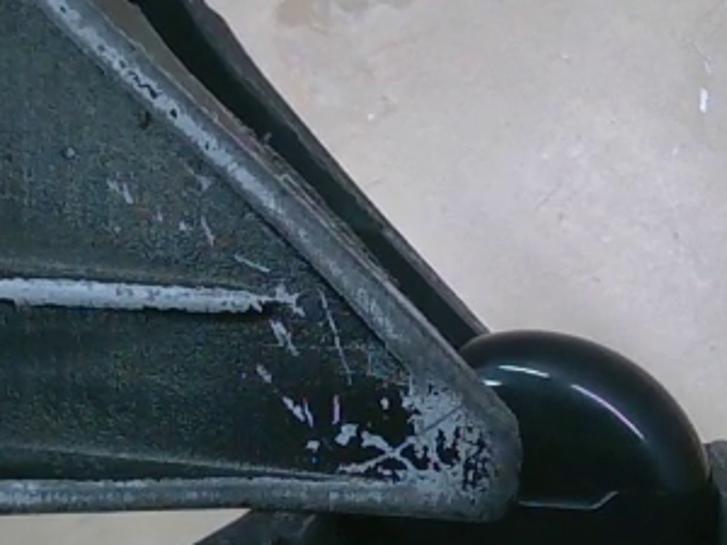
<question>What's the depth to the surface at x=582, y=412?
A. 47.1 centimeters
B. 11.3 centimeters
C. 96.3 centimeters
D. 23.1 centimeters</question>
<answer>B.</answer>
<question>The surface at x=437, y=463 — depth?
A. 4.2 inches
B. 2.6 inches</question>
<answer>A.</answer>
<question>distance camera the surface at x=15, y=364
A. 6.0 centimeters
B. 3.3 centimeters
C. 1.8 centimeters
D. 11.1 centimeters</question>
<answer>D.</answer>
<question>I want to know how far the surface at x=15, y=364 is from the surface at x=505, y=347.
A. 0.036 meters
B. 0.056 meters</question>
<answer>B.</answer>
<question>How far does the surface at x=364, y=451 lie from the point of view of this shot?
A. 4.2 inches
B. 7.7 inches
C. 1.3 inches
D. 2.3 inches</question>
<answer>A.</answer>
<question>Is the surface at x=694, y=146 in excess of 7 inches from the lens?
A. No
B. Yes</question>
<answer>B.</answer>
